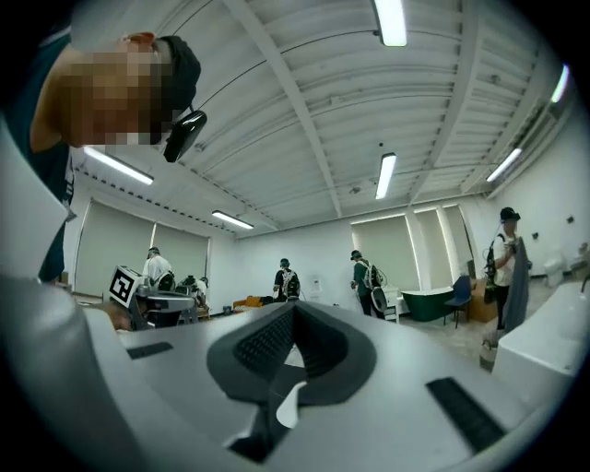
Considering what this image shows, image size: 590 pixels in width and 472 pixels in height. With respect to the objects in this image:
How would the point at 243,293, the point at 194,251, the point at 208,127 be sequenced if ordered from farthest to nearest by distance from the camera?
the point at 243,293 > the point at 194,251 > the point at 208,127

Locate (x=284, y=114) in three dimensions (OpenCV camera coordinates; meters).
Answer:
(-0.120, -1.227, 1.183)

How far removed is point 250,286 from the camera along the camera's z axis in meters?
4.106

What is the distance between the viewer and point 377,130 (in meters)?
1.333

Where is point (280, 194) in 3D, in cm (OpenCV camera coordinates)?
(-29.7, -75.4, 263.2)

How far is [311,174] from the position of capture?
2.148 metres

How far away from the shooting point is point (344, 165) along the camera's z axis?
195.9 centimetres

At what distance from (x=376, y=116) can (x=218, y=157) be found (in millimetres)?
2021

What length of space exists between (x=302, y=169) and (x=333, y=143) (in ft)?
2.001

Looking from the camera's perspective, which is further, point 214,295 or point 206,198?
point 214,295

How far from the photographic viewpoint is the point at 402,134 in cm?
132.3

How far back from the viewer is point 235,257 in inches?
183.11

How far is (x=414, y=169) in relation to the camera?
1931mm

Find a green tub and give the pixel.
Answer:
(434, 301)

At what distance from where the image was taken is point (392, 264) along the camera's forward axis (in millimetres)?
2911

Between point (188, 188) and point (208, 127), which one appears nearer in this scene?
point (208, 127)

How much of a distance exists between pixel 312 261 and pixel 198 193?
305.4cm

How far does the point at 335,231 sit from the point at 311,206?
1009mm
